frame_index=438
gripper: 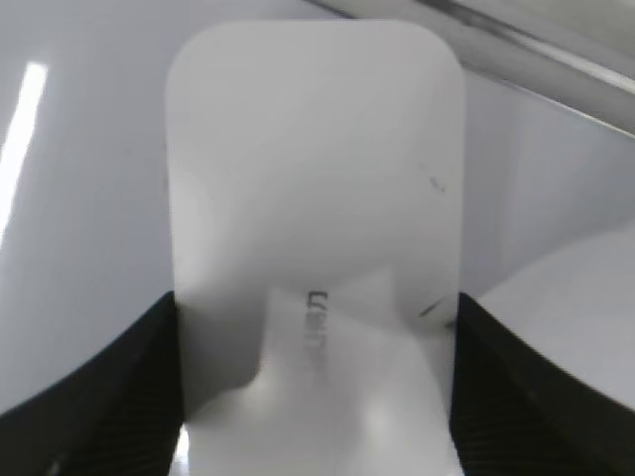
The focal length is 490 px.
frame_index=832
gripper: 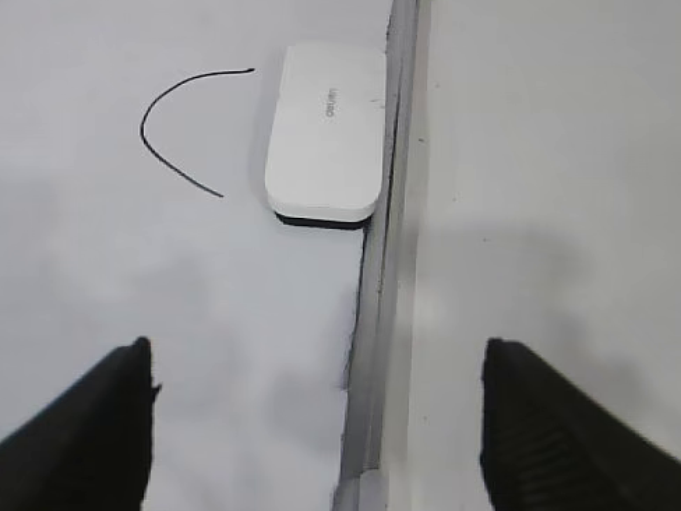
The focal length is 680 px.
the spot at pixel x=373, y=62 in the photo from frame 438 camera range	94 millimetres
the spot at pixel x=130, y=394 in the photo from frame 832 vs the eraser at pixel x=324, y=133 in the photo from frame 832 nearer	The spot at pixel x=130, y=394 in the photo from frame 832
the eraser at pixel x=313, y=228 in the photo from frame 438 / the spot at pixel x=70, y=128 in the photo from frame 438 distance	74 millimetres
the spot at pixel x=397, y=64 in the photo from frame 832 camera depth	461 millimetres
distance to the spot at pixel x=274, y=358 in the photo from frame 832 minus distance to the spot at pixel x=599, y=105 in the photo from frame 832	-124 millimetres
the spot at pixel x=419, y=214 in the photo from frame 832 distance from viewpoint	397 millimetres
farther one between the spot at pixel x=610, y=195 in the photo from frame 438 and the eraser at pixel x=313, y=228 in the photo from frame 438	The spot at pixel x=610, y=195 in the photo from frame 438
